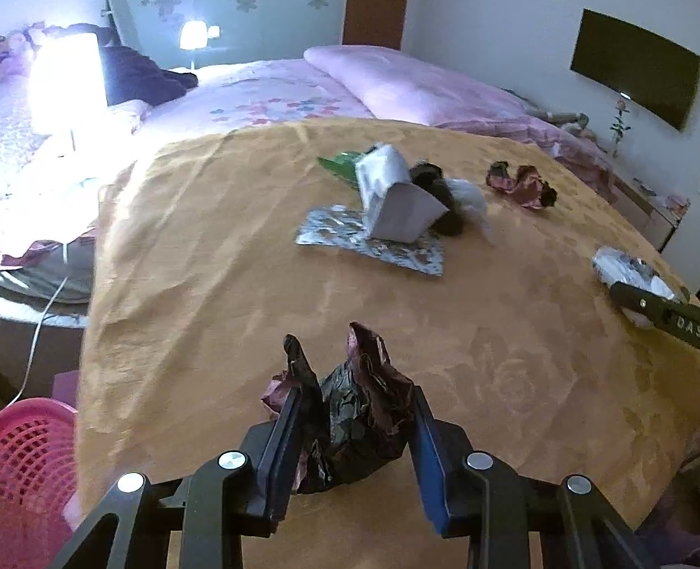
Q1. Depth comparison between the surface at (76, 351) and the surface at (132, 127): which is farther?
A1. The surface at (132, 127) is more distant.

Q2. Taking depth into account, what's the distance between the surface at (266, 326) and the surface at (606, 173)?
A2. I get 1211 millimetres.

Q3. I'm trying to tell which is farther from the camera, the surface at (607, 105) or the yellow cloth at (243, 306). If it isn't there, say not visible.
A3. It's the surface at (607, 105).

Q4. Point to a crumpled dark wrapper. If it isn't there, say not visible.
A4. (353, 417)

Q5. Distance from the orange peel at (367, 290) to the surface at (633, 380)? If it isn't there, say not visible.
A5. not visible

